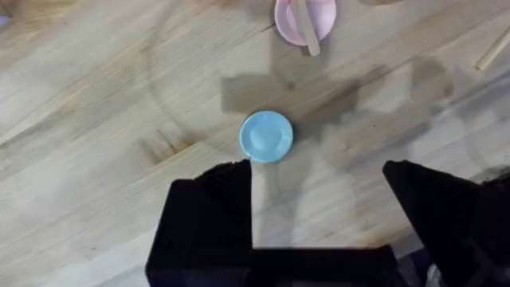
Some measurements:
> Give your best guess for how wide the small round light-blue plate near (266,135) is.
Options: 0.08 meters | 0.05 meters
0.08 meters
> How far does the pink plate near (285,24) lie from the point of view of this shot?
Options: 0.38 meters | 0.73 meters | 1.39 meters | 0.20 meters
0.38 meters
